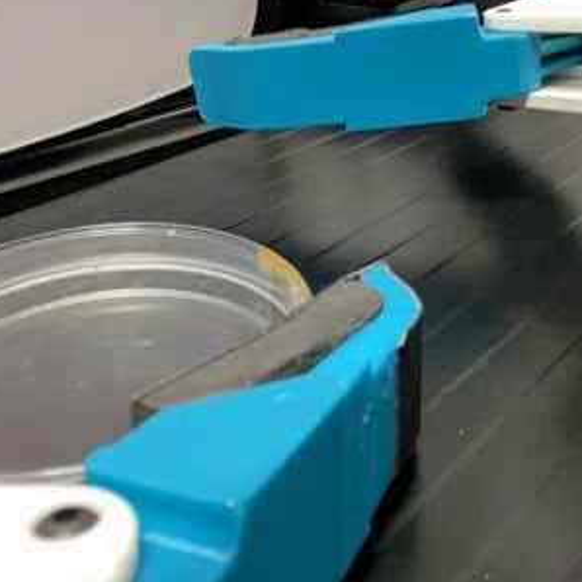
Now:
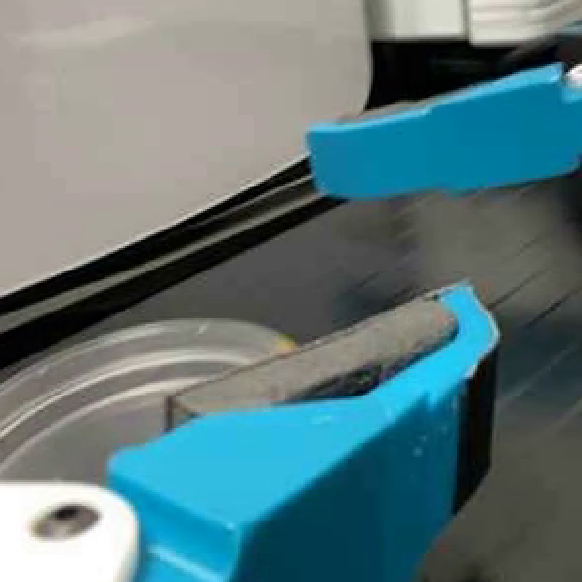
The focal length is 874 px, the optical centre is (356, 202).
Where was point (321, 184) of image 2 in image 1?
[201, 112]
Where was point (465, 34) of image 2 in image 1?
out of view
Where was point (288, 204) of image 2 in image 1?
[150, 140]
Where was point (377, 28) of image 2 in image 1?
out of view
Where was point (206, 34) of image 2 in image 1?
out of view
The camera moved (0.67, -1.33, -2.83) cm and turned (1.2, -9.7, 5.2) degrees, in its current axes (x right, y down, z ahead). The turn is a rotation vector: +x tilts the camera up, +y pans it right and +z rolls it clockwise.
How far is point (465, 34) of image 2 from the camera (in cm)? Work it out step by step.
Match in image 1: out of view, so can't triangulate
Depth ≈ 43.4 cm
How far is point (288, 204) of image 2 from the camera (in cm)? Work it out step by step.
Match in image 1: (150, 140)
Lens distortion: small
With the camera's turn undone = (150, 140) rotated by (-1.2, 9.7, -5.2) degrees = (298, 172)
Parallax in y = 172 − 204 = -32 px
Pixels from centre = 172 − 202 = -30 px
Depth = (focal length × move down − pixels from centre × move ahead) / parallax = (874 × (-1.33) − (-30) × (-2.83)) / (-32) = (-1162.42 − 84.9) / (-32) = -1247.32 / (-32) = 39.0 cm
